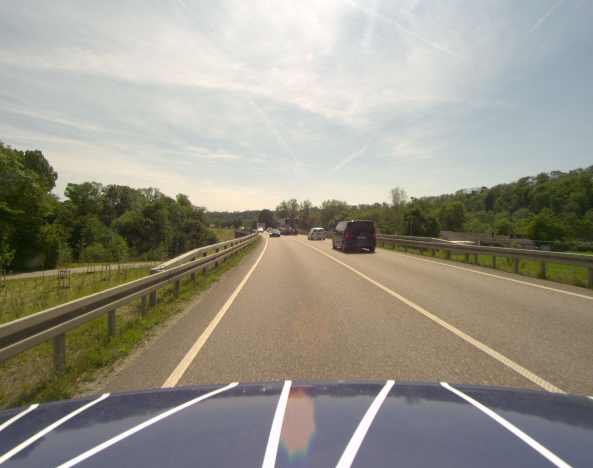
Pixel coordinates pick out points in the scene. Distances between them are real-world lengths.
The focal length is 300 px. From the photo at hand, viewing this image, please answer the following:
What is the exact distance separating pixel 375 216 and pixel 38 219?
224 ft

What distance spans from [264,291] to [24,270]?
53.7 m

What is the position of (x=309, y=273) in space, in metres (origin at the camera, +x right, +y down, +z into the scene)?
(0.51, 1.42, 11.04)

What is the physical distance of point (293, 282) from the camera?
927cm

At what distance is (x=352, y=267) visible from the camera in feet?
40.5

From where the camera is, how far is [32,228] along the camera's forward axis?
44901 millimetres

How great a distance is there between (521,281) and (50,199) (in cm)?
6055

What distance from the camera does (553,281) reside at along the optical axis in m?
8.67

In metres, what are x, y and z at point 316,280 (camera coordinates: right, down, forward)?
(0.64, 1.45, 9.48)

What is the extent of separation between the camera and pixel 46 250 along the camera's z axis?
154ft

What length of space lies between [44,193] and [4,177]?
497cm

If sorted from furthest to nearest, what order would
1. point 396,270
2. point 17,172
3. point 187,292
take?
point 17,172
point 396,270
point 187,292

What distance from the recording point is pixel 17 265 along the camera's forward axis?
44.2m

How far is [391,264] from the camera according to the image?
510 inches

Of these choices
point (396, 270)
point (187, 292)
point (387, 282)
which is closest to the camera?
point (187, 292)

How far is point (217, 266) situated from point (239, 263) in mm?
2535

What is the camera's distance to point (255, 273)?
1111cm

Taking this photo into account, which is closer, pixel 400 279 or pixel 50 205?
pixel 400 279

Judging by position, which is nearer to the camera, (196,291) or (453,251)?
(196,291)

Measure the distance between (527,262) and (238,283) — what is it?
867 centimetres

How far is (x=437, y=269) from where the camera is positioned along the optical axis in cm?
1144

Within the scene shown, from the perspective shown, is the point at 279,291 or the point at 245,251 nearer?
the point at 279,291

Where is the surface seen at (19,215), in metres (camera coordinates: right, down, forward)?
(-41.54, -2.70, 44.64)
